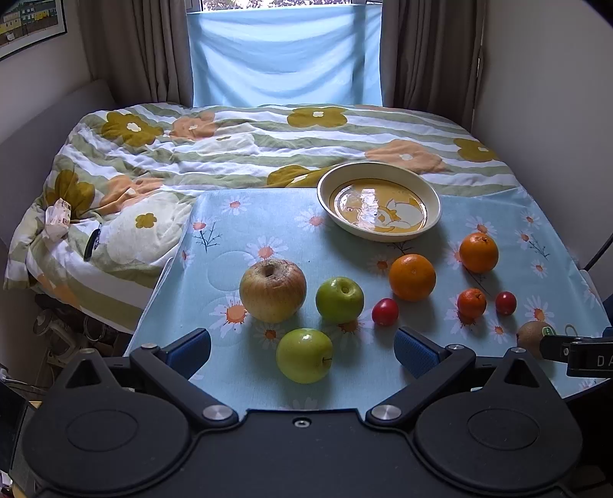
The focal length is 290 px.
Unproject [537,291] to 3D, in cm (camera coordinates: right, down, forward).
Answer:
(36.8, 4.0, 33.1)

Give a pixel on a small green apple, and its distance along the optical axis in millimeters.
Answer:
(304, 355), 255 millimeters

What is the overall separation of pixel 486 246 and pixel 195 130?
1270 mm

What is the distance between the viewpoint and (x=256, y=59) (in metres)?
1.33

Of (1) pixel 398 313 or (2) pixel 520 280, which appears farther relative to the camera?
(2) pixel 520 280

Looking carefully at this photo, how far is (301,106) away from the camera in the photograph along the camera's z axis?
125.4 centimetres

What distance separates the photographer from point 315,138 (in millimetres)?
1033

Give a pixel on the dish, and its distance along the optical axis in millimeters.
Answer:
(333, 179), 480 millimeters

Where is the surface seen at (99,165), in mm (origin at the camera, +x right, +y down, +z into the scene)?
(-824, -409, 895)

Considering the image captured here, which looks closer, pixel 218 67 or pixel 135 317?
pixel 135 317

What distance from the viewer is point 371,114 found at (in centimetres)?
115.9

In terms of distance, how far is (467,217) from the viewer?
445 millimetres

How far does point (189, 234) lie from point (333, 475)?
1.410 ft

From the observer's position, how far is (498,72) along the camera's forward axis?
91.1 cm

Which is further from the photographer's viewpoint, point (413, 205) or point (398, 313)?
point (413, 205)

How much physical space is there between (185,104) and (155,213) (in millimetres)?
1134

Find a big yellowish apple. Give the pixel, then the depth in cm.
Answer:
(272, 290), 28.6 cm

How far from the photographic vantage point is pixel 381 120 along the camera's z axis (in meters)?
1.13

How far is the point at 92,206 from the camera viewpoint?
81.1cm

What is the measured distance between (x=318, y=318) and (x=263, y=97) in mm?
1612
